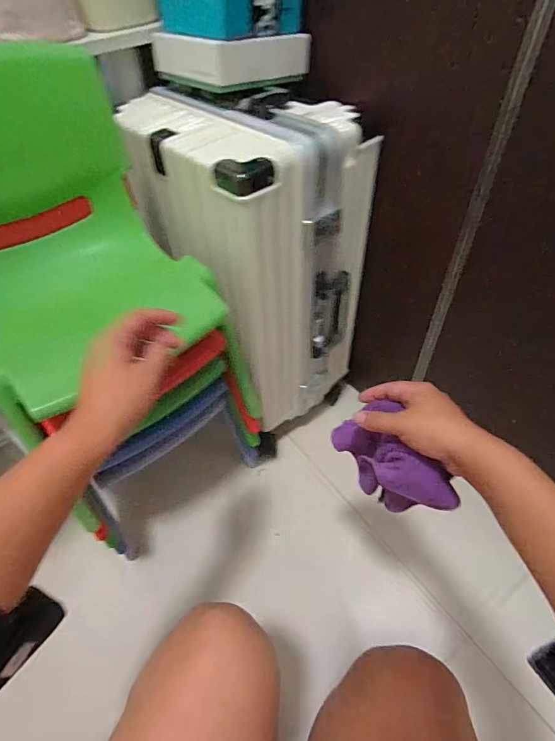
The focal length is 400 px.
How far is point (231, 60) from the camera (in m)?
0.61
